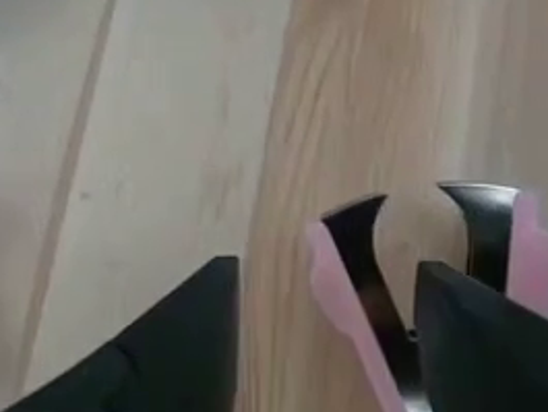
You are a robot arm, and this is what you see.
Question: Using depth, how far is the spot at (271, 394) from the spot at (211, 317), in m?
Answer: 0.065

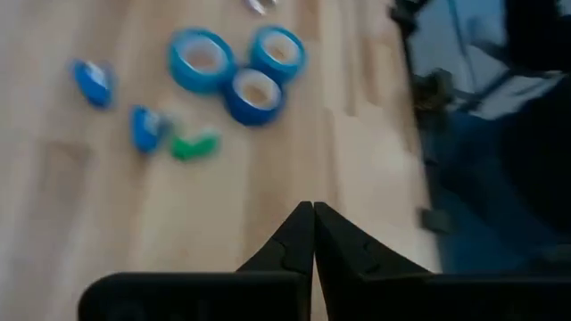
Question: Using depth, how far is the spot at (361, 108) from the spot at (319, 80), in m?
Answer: 0.065

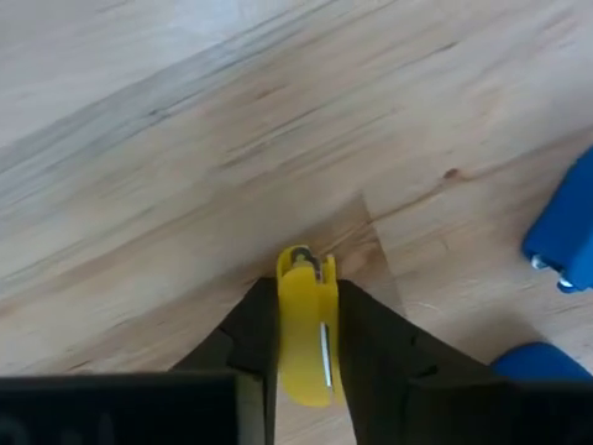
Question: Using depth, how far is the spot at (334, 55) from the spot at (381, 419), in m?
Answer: 0.075

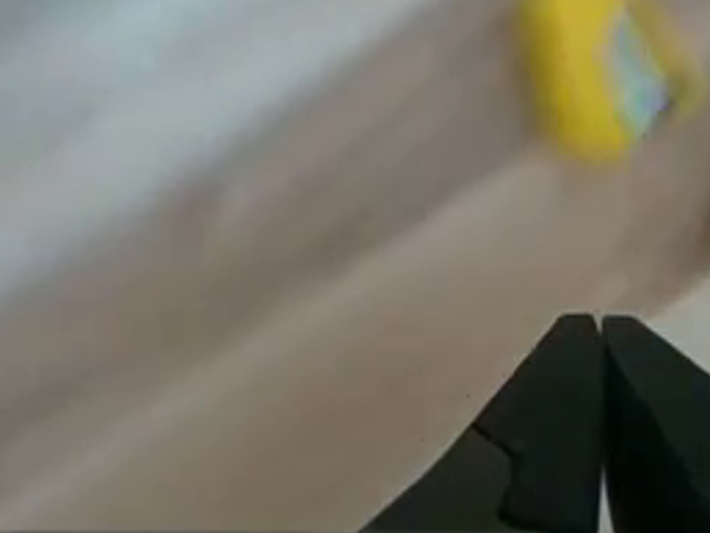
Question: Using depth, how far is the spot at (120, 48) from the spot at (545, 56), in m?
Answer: 0.079

